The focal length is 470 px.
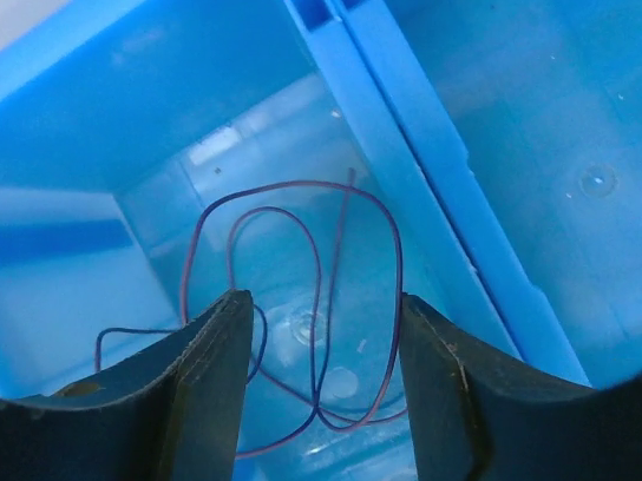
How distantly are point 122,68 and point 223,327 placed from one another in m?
0.09

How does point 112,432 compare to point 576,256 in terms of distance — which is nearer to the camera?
point 112,432

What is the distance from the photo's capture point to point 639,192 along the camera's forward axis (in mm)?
207

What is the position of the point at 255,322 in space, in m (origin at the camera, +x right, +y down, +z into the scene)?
(-0.034, 0.042, 0.239)

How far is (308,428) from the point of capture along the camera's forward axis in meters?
0.24

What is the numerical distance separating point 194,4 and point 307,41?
0.136 ft

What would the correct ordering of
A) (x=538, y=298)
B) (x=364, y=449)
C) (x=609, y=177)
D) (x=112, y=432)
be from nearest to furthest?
1. (x=112, y=432)
2. (x=538, y=298)
3. (x=609, y=177)
4. (x=364, y=449)

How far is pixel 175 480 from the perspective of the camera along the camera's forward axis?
0.08m

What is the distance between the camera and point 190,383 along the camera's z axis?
0.284 feet

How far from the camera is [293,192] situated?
231 mm

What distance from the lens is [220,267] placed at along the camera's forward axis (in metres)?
0.24

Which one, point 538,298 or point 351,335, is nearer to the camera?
point 538,298

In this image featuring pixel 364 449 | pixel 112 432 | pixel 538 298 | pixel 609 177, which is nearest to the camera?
pixel 112 432

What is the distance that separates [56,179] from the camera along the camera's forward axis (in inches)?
7.68

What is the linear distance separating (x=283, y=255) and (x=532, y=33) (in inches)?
6.15

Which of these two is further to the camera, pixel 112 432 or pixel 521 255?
pixel 521 255

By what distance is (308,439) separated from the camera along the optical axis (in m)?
0.24

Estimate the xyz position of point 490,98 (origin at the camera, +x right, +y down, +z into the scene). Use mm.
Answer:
(79, -66, 215)

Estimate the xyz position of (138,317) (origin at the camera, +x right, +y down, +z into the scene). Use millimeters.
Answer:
(-85, 36, 216)

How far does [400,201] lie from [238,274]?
5.57 inches

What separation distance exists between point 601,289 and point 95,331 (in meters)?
0.22

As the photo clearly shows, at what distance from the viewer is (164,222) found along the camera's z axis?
0.795 feet
